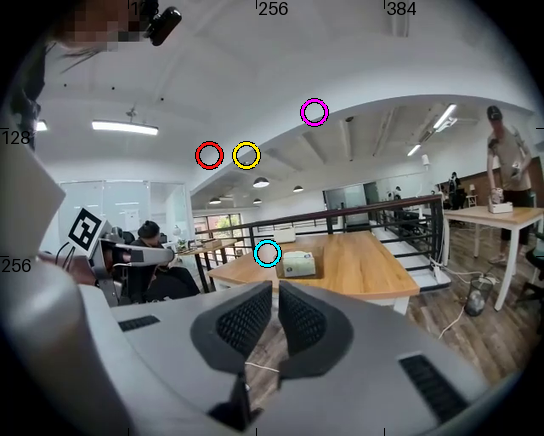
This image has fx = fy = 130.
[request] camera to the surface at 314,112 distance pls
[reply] Around 1.355 m.
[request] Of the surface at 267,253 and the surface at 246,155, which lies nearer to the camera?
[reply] It's the surface at 267,253.
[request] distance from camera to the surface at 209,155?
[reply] Around 2.733 m.
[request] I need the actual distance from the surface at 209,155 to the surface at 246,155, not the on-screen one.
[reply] 1.300 m
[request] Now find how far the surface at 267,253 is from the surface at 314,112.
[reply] Around 1.809 m.
